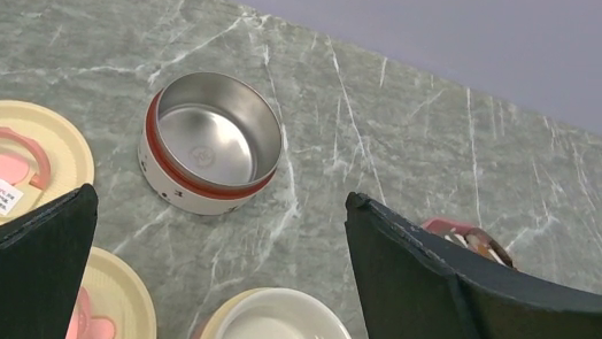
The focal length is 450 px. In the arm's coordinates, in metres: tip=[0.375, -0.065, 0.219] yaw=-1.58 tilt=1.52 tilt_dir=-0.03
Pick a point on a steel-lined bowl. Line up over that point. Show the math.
Steel-lined bowl: pixel (220, 137)
Where the gripper would land: (111, 331)
Error right in the picture ≈ 0.067 m
Error up in the picture ≈ 0.179 m
Picture right, in the arm's axes = (cos(yaw), sin(yaw)) = (cos(-1.58), sin(-1.58)) = (-0.009, -1.000)
Picture up, in the arm's axes = (-sin(yaw), cos(yaw)) = (1.000, -0.009)
Move = error right × picture right + error up × picture up = 0.067 × (-0.009, -1.000) + 0.179 × (1.000, -0.009) = (0.178, -0.069) m
Goal = tip + move = (0.375, -0.065) + (0.178, -0.069) = (0.553, -0.134) m
Length of the move = √(0.178² + (-0.069)²) = 0.191 m
Lined up before moving (within 0.02 m)? 0.191 ≥ 0.02, so no
